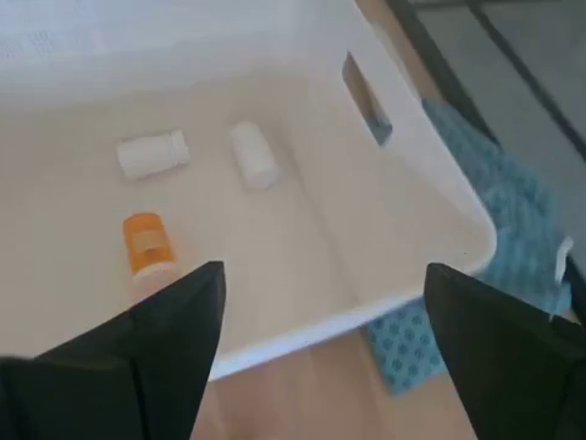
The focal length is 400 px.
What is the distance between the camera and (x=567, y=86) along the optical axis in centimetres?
201.5

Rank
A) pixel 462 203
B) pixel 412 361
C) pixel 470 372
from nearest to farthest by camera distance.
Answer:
pixel 470 372
pixel 462 203
pixel 412 361

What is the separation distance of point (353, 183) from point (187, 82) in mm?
201

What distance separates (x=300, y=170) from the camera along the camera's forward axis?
453 millimetres

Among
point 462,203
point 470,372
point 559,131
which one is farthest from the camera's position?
point 559,131

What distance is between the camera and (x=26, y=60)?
1.081 ft

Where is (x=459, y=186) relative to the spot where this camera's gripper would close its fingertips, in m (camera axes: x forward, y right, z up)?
(0.113, 0.084, 0.037)

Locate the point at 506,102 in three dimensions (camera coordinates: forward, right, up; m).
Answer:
(1.905, 1.021, 0.565)

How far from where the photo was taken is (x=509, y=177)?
0.470 metres

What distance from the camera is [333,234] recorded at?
1.336 ft

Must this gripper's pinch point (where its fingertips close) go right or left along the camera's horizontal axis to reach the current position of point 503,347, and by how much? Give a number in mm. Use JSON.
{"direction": "right", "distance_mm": 28}

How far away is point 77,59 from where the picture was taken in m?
0.343

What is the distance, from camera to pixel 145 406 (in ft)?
0.220

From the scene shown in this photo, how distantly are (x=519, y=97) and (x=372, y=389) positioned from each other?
2016 millimetres

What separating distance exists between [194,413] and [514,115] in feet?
7.045

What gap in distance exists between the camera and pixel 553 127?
6.127ft

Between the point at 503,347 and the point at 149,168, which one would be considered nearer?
the point at 503,347

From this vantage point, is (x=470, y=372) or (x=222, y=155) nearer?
(x=470, y=372)

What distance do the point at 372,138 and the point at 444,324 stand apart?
8.90 inches

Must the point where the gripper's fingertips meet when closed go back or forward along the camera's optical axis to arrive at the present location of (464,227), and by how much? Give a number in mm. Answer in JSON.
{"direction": "forward", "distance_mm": 113}

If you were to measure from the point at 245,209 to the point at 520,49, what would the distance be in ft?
7.459

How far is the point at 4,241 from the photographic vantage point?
38.5 centimetres

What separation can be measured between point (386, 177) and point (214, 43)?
0.210 m

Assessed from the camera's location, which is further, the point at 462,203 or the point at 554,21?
the point at 554,21

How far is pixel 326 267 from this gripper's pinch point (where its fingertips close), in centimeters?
30.3

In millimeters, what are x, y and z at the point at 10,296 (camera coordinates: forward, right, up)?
(364, -265, -72)

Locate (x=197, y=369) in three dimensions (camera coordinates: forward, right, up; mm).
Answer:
(89, -22, -34)
